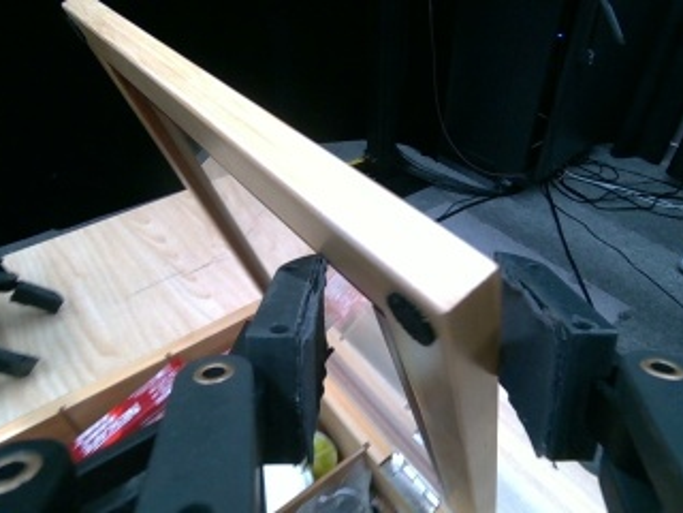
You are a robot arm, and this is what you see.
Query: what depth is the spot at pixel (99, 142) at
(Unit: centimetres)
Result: 114.6 cm.
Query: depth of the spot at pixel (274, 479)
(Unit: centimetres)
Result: 27.8 cm.
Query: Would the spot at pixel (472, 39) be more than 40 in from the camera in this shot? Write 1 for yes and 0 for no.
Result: 1
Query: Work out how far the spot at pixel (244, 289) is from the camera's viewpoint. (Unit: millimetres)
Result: 489 mm.
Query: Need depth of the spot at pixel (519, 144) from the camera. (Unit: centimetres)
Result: 154.6 cm.
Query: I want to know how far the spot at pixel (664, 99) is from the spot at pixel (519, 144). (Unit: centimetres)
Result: 69.3 cm.
